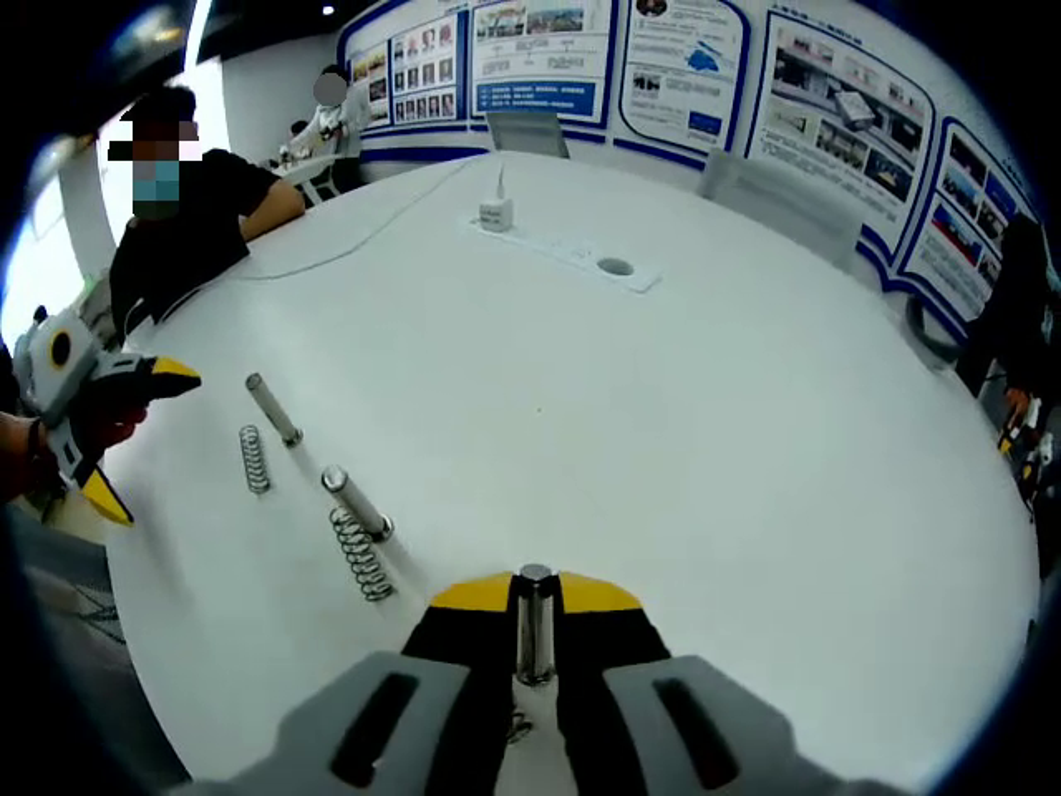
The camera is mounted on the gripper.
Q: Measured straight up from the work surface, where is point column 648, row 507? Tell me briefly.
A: Point column 648, row 507 is 0.0 in above the work surface.
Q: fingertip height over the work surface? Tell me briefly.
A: To bring its tips level with the work surface, the hand must descend 1.3 in.
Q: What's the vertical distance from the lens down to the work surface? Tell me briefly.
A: The camera is 6.7 in above the work surface.
